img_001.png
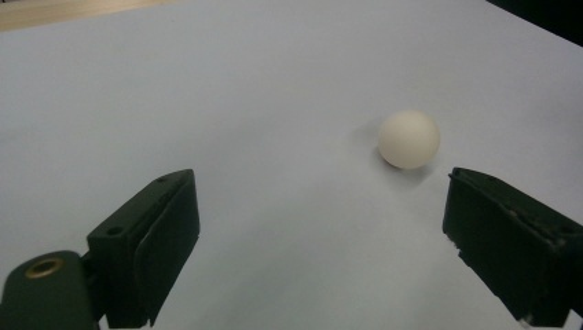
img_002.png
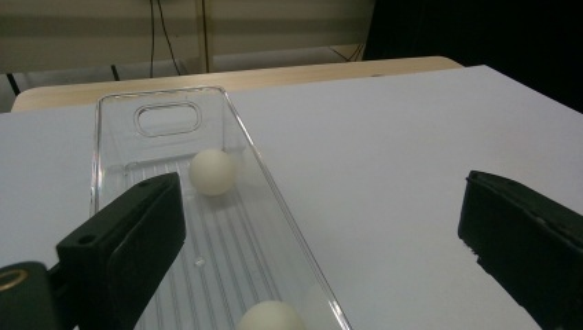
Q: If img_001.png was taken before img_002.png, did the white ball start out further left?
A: no
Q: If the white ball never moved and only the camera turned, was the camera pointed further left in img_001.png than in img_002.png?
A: yes
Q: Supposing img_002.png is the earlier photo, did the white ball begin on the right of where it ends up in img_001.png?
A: no
